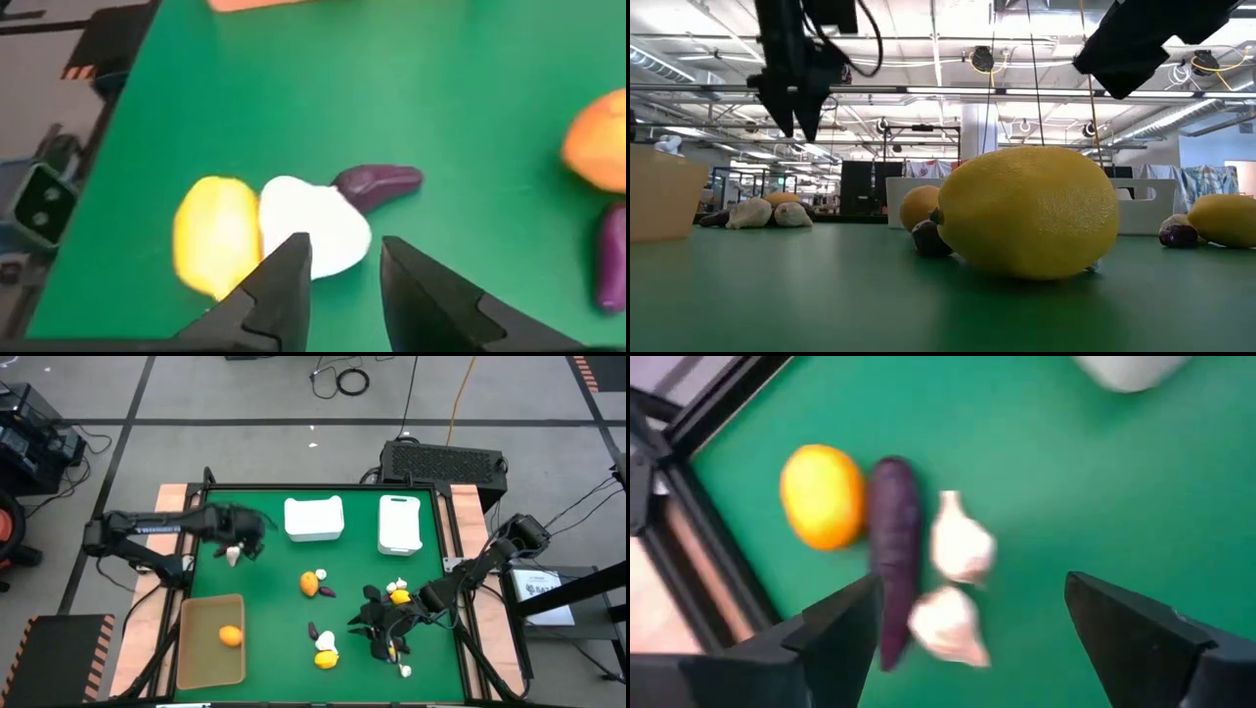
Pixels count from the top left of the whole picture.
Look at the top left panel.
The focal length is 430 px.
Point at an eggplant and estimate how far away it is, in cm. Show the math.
Pixel: (380, 181)
Opposite edges: (370, 165), (388, 202)
Span in the image = √((388 - 370)² + (202 - 165)²) = 41 px
Physical span ≈ 2.4 cm
Distance = focal length · physical span / span in the image = 430 · 2.4 / 41 = 25.2 cm
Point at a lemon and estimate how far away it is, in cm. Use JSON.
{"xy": [215, 235], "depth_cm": 21.3}
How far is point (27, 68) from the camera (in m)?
1.862
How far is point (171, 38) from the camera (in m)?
0.387
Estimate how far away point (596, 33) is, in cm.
31.8
